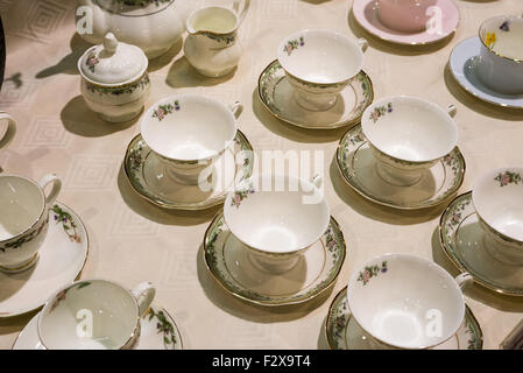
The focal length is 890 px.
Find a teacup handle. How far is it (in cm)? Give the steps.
Position in the image: (143, 296)
Edge pixels: (140, 317), (146, 281)
Size in pixels = √((146 - 140)² + (317 - 281)²) = 36 px
Physical size ≈ 3.2 cm
Depth = focal length · physical size / size in pixels = 890 · 3.2 / 36 = 79.1 cm
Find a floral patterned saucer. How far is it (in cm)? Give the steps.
Position in the image: (148, 336)
Edge pixels: (16, 337), (177, 330)
Size in pixels = √((177 - 16)² + (337 - 330)²) = 161 px
Physical size ≈ 14.1 cm
Depth = focal length · physical size / size in pixels = 890 · 14.1 / 161 = 77.9 cm
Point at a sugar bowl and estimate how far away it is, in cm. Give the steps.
Position in the image: (114, 79)
Edge pixels: (106, 34), (122, 120)
Size in pixels = √((122 - 106)² + (120 - 34)²) = 87 px
Physical size ≈ 9.4 cm
Depth = focal length · physical size / size in pixels = 890 · 9.4 / 87 = 96.2 cm
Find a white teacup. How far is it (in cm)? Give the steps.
Position in the image: (405, 302)
Edge pixels: (347, 291), (464, 311)
Size in pixels = √((464 - 347)² + (311 - 291)²) = 119 px
Physical size ≈ 10.6 cm
Depth = focal length · physical size / size in pixels = 890 · 10.6 / 119 = 79.3 cm
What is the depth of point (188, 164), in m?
0.88
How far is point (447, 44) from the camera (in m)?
1.13
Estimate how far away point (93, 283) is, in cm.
77.2
